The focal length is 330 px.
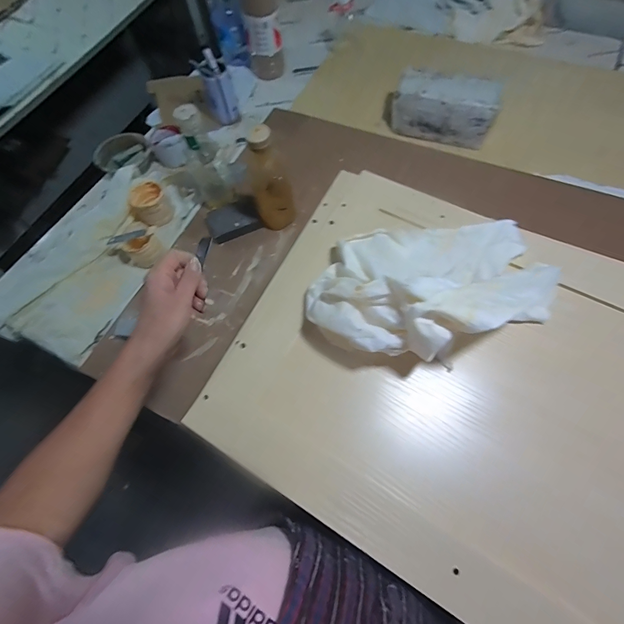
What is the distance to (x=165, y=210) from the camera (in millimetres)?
721

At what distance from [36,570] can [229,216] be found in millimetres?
595

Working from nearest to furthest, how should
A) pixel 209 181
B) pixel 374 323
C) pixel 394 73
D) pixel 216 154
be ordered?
pixel 374 323 < pixel 216 154 < pixel 209 181 < pixel 394 73

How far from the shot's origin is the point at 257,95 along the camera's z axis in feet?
3.02

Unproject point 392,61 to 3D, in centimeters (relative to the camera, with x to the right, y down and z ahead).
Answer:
(21.5, -67.1, 89.6)

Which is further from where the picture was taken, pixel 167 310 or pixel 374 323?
pixel 167 310

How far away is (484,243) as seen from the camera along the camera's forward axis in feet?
1.28

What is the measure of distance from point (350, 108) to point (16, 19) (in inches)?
46.32

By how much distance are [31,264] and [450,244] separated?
0.83 metres

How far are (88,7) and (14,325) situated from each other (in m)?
1.19

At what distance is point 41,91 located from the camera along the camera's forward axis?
95.9 centimetres

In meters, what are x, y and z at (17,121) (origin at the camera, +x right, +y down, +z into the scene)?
(-0.819, -0.530, 0.930)

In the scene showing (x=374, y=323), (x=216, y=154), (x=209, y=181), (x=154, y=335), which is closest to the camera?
(x=374, y=323)

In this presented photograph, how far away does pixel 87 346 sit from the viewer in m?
0.61

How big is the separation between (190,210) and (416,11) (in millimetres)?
931

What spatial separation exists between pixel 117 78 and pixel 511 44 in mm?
1529

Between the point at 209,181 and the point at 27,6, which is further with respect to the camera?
the point at 27,6

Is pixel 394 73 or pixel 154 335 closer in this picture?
pixel 154 335

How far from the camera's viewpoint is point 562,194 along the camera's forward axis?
68.5 cm

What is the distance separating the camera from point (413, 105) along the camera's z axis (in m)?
0.72

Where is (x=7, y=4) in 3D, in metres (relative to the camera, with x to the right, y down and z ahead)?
(-1.038, -1.050, 1.140)

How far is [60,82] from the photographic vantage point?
3.270 feet

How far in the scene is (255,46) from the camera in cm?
86.9
